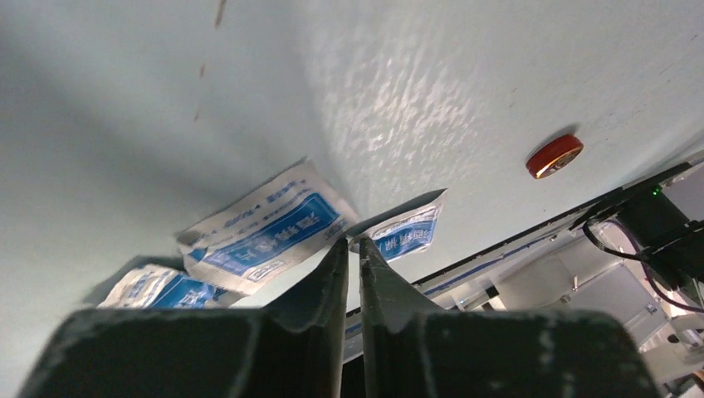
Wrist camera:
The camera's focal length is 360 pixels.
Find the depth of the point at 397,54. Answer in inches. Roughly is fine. The point at 397,54 has a depth from the camera of 3in.
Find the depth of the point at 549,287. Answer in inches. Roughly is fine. The point at 549,287 has a depth from the camera of 31in.
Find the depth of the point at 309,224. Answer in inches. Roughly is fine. The point at 309,224 has a depth from the camera of 4in.
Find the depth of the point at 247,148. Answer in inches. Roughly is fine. The point at 247,148 has a depth from the camera of 3in.
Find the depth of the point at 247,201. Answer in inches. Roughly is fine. The point at 247,201 has a depth from the camera of 4in.
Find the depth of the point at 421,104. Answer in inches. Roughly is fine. The point at 421,104 has a depth from the camera of 4in.
